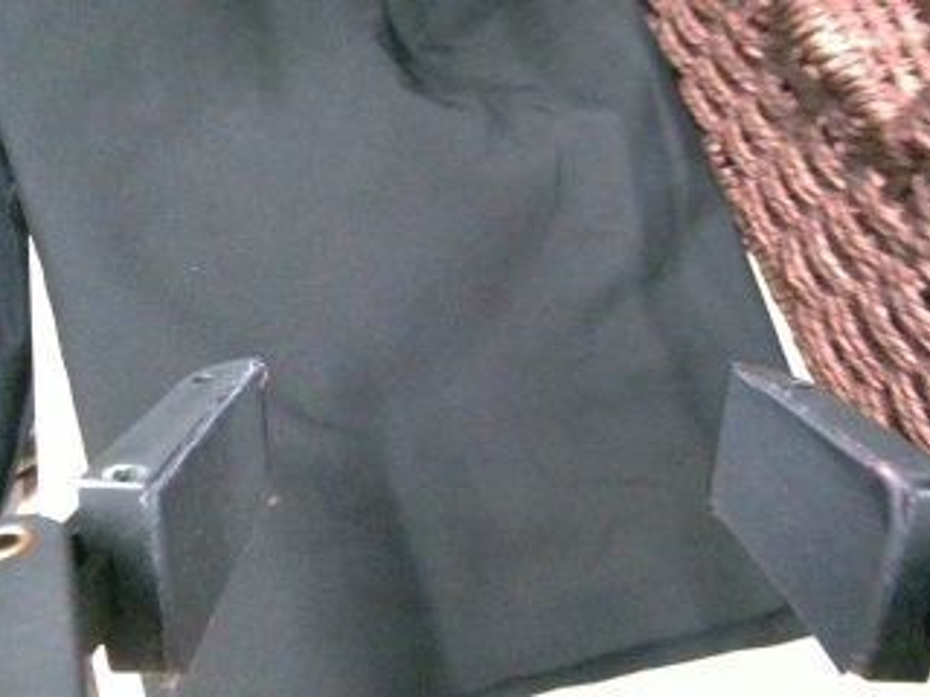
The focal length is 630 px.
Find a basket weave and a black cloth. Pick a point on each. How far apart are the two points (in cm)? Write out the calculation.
Basket weave: pixel (864, 100), depth ≈ 16.0 cm
Black cloth: pixel (373, 193), depth ≈ 18.3 cm
Gap in the image plane ≈ 12.8 cm
Depth gap = 18.3 − 16.0 = 2.3 cm
Total distance = √(gap in the image plane² + depth gap²) = √(12.8² + 2.3²) = 13.0 cm
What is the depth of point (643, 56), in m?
0.217
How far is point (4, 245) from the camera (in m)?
0.297
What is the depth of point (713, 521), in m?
0.167
